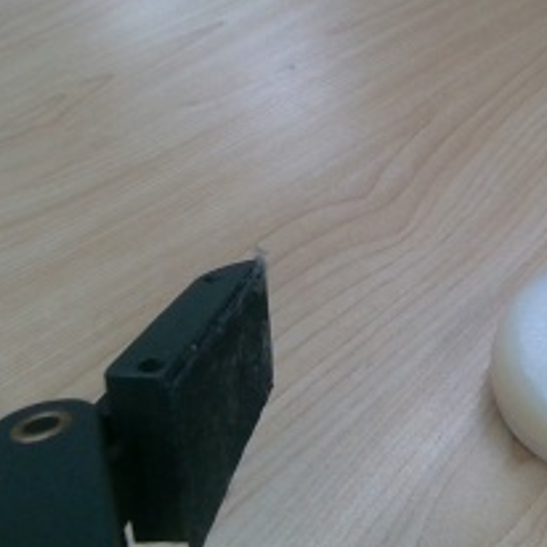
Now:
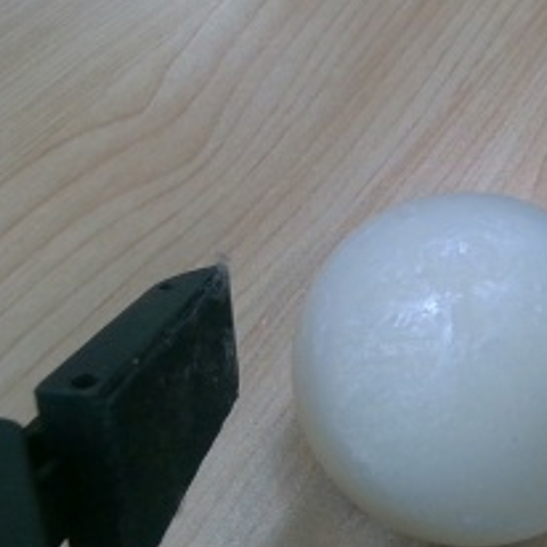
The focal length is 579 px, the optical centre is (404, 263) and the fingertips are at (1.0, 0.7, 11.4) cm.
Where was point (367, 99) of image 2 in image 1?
[516, 208]
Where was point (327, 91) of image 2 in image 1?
[489, 199]
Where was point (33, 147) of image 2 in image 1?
[293, 210]
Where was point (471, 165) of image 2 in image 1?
out of view
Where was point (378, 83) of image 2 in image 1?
[523, 199]
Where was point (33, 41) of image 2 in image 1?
[288, 146]
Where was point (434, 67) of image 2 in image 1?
out of view
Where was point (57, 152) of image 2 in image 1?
[310, 215]
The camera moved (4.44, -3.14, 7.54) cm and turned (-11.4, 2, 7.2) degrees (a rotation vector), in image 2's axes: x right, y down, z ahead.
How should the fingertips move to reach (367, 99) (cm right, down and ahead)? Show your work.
In image 1: (516, 208)
Lens distortion: small
With the camera's turn undone = (516, 208) rotated by (11.4, -2, -7.2) degrees = (484, 76)
Parallax in x = 484 - 367 = 117 px
Pixels from centre = 484 - 404 = 80 px
Depth = (focal length * move right - pixels from centre * move ahead) / parallax = (579 * 4.44 - 80 * 7.54) / 117 = (2570.76 - 603.2) / 117 = 1967.56 / 117 = 16.8 cm
Right of the camera = (x - centre x) * depth / focal length = (367 - 404) * 16.8 / 579 = -1.1 cm
Down from the camera = (y - centre y) * depth / focal length = (99 - 263) * 16.8 / 579 = -4.8 cm
From the fingertips = (right, down, depth) - fingertips = (-1.1, -4.8, 16.8) - (1.0, 0.7, 11.4) = (-2.1, -5.5, 5.4) cm
Is that point where the fingertips would close? no
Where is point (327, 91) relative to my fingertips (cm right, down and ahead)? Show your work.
In image 1: (489, 199)
Lens distortion: small
With the camera's turn undone = (489, 199) rotated by (11.4, -2, -7.2) degrees = (455, 69)
Parallax in x = 455 - 327 = 128 px
Pixels from centre = 455 - 404 = 51 px
Depth = (focal length * move right - pixels from centre * move ahead) / parallax = (579 * 4.44 - 51 * 7.54) / 128 = (2570.76 - 384.54) / 128 = 2186.22 / 128 = 17.1 cm
Right of the camera = (x - centre x) * depth / focal length = (327 - 404) * 17.1 / 579 = -2.3 cm
Down from the camera = (y - centre y) * depth / focal length = (91 - 263) * 17.1 / 579 = -5.1 cm
From the fingertips = (right, down, depth) - fingertips = (-2.3, -5.1, 17.1) - (1.0, 0.7, 11.4) = (-3.3, -5.8, 5.7) cm
Is that point where the fingertips would close? no
